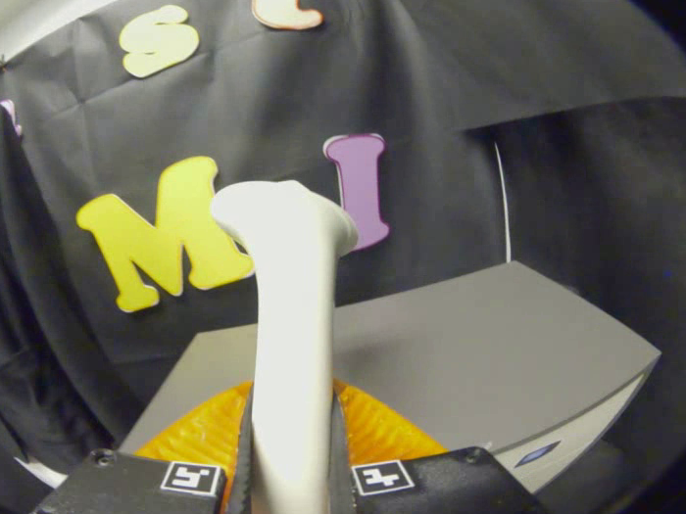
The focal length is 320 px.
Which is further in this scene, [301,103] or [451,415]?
[301,103]

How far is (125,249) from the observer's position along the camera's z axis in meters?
0.577

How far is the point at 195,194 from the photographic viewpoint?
0.586 metres

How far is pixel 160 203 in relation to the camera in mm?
574

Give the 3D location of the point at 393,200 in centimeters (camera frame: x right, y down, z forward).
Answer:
(11.1, -14.0, 66.9)

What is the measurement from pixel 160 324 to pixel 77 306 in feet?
0.795

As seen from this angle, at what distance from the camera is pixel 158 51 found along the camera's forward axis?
478mm

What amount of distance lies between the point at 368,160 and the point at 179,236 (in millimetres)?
439

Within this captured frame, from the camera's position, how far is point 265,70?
1.757ft

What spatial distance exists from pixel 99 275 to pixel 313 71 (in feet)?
2.355

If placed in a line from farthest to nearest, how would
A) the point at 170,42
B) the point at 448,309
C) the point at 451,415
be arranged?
the point at 170,42 → the point at 448,309 → the point at 451,415

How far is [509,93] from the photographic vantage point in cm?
40.9

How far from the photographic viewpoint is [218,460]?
2.70 inches

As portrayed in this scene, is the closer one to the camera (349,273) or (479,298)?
(479,298)

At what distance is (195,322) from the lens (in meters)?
0.652

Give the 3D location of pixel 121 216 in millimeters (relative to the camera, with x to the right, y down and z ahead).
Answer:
(-477, -103, 559)

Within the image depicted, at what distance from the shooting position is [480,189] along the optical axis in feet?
2.092

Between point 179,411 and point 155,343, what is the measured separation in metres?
0.481

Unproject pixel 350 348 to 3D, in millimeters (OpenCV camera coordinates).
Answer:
(10, 111, 326)

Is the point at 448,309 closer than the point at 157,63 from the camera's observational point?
Yes

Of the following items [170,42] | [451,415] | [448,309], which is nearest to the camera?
[451,415]

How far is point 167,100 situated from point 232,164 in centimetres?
24.1

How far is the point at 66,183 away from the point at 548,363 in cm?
92.4
